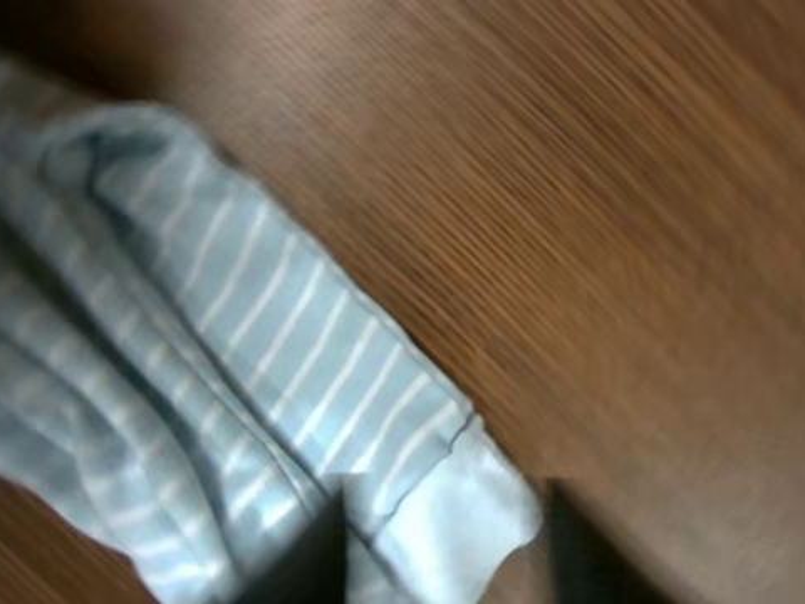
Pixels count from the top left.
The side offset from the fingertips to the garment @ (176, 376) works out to 7.7 cm to the left.
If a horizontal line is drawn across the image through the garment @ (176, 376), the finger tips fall below it.
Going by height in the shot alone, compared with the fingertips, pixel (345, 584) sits lower.
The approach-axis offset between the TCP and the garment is 5.1 cm.
